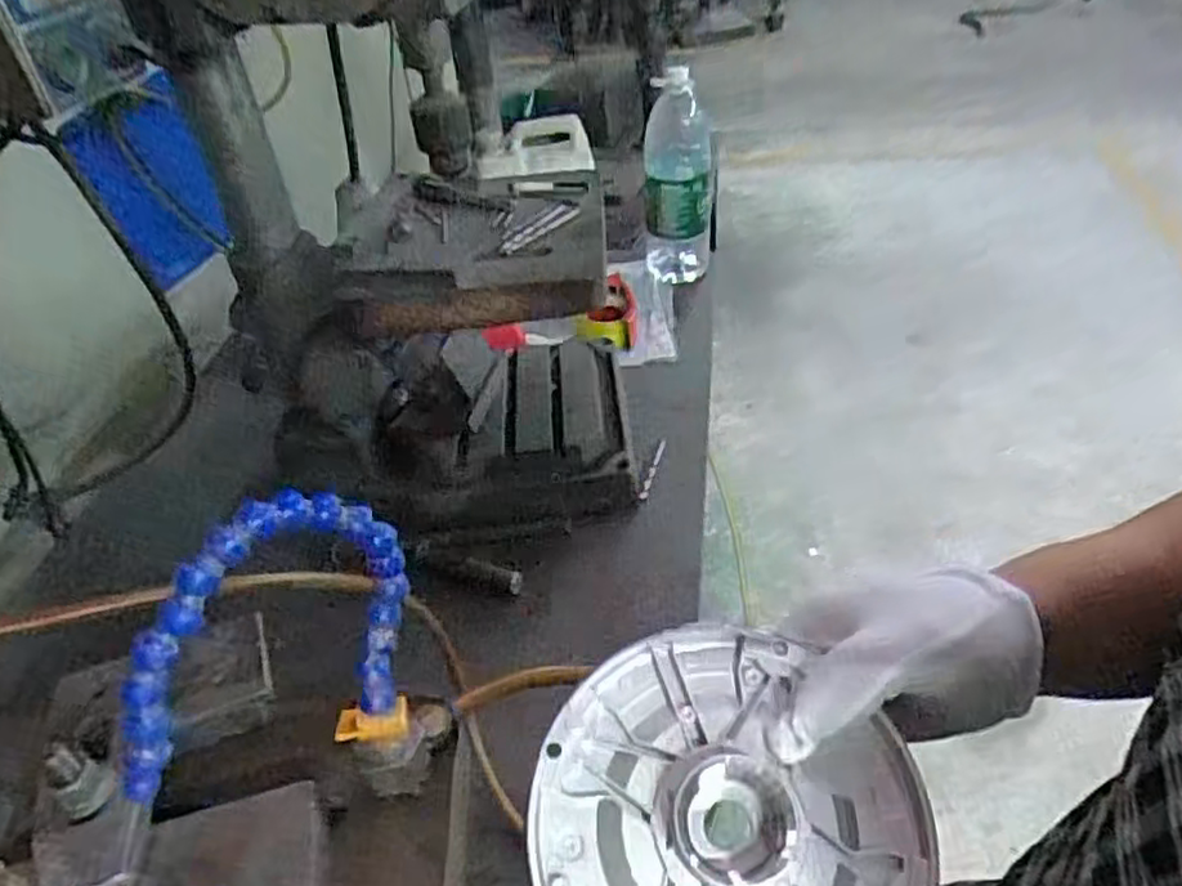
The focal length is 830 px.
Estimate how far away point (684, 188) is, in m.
1.251
